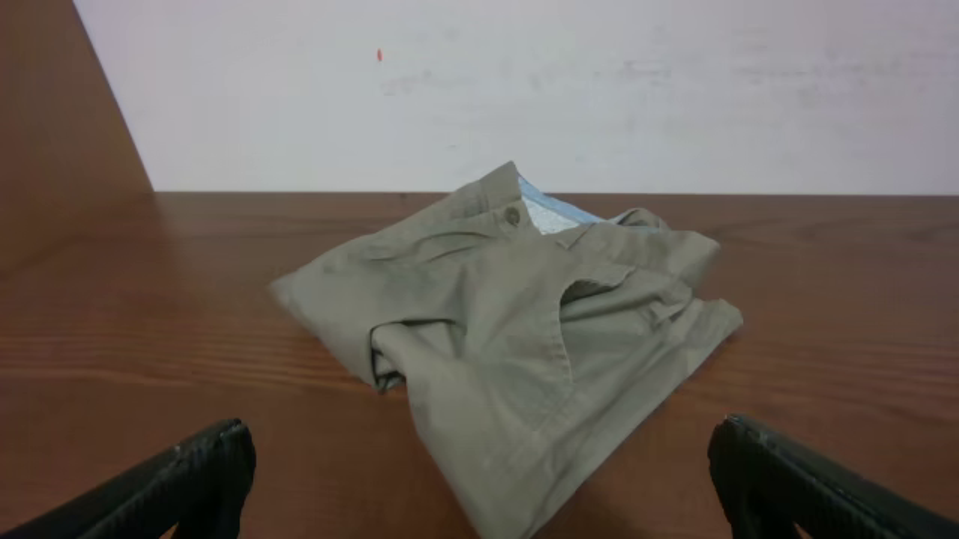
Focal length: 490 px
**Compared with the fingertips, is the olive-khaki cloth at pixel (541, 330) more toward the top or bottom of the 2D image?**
The olive-khaki cloth at pixel (541, 330) is nearer the top of the 2D image than the fingertips.

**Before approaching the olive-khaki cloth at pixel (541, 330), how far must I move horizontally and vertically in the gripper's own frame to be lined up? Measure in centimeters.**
Move 3.5 cm to the right and 9.1 cm down.

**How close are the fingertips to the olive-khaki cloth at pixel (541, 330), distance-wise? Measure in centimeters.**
I estimate 20.5 cm.

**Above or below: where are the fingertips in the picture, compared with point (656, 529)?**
In the picture, the fingertips are above point (656, 529).

